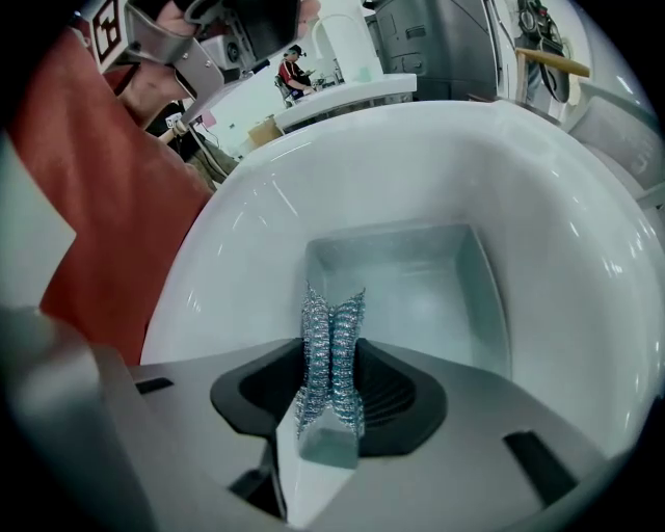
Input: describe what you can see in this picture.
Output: a gripper with black fingertips is pinching a shiny blue-grey scrubber over a white basin, with something reddish on the left and people further back.
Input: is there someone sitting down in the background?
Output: yes, near the top
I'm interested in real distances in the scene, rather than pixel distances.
Input: Measure the spot at pixel x=316, y=361 to the spot at pixel x=259, y=166, straight line.
Output: 207 mm
Input: How far does the scrubber located at x=330, y=358 lie from the point of view of this shot?
Output: 82 mm
Input: So how much further back is the spot at pixel x=202, y=217 than the spot at pixel x=316, y=361, then?
Output: 57 mm
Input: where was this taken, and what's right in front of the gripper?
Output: it's over a white, glossy basin in a bright room with people in the background.
